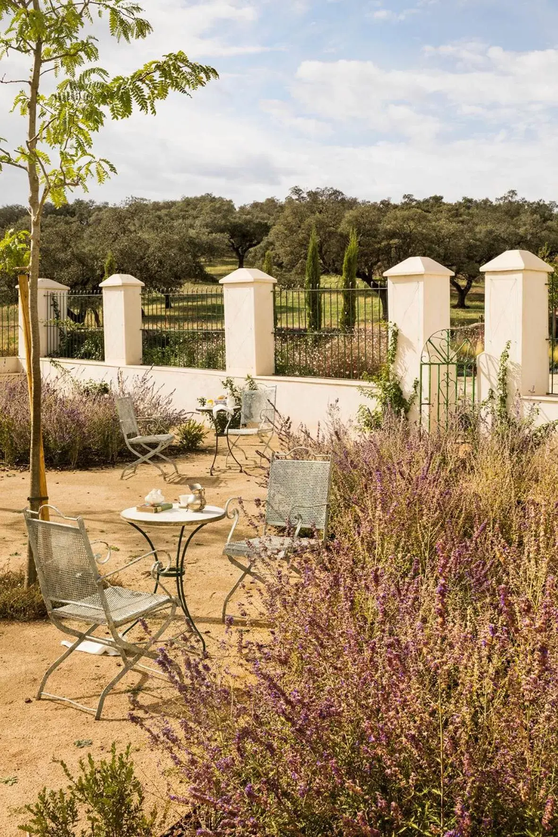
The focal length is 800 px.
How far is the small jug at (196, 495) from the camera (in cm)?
509.4
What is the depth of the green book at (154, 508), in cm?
503.9
